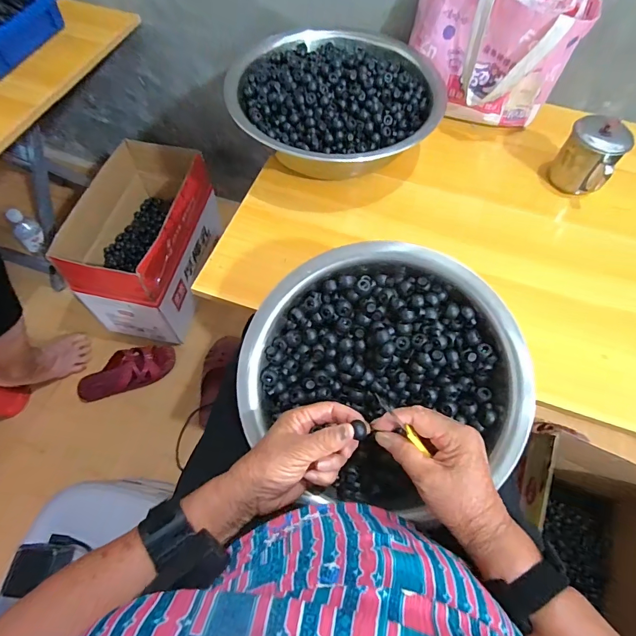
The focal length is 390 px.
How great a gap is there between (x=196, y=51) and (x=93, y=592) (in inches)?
39.95

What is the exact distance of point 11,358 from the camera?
2.718 feet

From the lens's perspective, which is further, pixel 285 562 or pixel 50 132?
pixel 50 132

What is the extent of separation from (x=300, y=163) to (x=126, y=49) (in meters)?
0.668

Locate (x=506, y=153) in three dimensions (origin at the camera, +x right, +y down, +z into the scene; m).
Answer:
(0.337, -0.294, 0.704)

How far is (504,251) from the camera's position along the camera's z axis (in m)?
0.754

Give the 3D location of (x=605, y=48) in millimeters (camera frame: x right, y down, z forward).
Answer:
(481, -452, 662)

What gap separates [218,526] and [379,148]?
0.533m

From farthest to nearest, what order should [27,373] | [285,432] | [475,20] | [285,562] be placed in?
[27,373] → [475,20] → [285,432] → [285,562]

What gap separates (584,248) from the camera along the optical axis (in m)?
0.655

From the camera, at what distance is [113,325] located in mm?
1009

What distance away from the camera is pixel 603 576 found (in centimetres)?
73.6

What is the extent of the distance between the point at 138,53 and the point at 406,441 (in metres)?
1.088

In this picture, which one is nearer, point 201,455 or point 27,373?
point 201,455

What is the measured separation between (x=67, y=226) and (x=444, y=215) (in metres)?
0.798

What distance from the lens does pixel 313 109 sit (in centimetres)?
58.4

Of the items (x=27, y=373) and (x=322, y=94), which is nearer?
(x=322, y=94)

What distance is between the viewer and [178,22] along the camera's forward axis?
86.0 centimetres

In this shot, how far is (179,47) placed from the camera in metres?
0.904

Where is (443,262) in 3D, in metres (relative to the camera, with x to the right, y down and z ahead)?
(0.131, -0.058, 0.411)

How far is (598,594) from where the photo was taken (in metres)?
0.733

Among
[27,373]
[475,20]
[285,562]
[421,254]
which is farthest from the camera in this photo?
[27,373]

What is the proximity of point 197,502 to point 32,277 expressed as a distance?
104.5 cm
